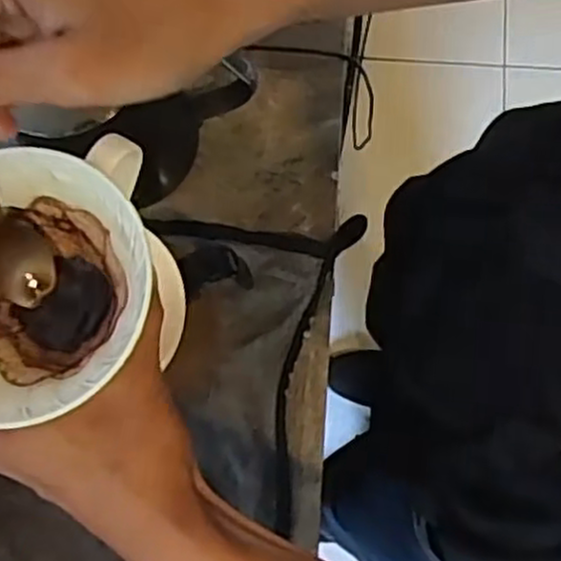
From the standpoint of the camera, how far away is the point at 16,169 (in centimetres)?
32.4

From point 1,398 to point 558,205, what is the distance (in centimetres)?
25.9

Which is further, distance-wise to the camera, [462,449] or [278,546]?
[462,449]

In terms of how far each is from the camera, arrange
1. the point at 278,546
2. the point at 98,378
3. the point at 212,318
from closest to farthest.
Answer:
the point at 98,378, the point at 278,546, the point at 212,318

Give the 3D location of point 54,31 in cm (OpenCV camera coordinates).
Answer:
(-7.9, -8.8, 26.1)

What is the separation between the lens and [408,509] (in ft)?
1.840

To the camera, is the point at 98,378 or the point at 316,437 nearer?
the point at 98,378

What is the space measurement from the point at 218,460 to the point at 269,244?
139 millimetres

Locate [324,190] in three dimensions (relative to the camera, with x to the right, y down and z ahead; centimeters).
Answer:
(3.1, -6.2, 50.1)

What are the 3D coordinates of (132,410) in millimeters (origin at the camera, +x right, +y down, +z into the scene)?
(-64, 55, 331)

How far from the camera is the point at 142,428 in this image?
0.329 m

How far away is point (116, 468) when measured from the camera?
12.58 inches

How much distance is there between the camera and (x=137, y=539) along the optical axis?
32.7cm

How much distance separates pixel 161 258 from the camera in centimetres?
39.7

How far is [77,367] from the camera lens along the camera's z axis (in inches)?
13.05

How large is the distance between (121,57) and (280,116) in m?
0.252

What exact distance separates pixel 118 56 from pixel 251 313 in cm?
24.4

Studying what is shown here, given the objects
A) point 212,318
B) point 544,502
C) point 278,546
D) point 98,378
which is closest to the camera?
point 98,378

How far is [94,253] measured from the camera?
0.359m

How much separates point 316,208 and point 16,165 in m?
0.224

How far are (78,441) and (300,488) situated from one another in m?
0.187

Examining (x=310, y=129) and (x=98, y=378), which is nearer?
(x=98, y=378)

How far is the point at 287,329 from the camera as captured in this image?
1.575ft
